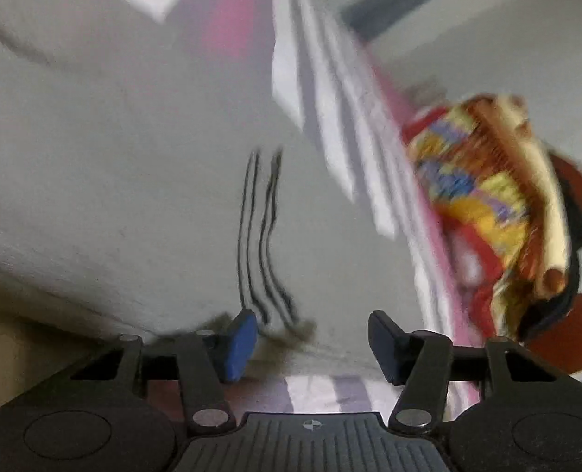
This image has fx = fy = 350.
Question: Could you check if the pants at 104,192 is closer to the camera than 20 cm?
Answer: Yes

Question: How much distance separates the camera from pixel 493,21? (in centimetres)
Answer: Approx. 155.2 cm

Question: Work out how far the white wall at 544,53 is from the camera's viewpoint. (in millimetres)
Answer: Approx. 1265 mm

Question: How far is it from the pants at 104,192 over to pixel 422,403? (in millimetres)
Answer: Approx. 134 mm

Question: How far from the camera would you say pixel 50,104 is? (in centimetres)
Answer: Approx. 11.7 cm

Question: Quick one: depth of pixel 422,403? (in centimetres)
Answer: Approx. 6.6 cm

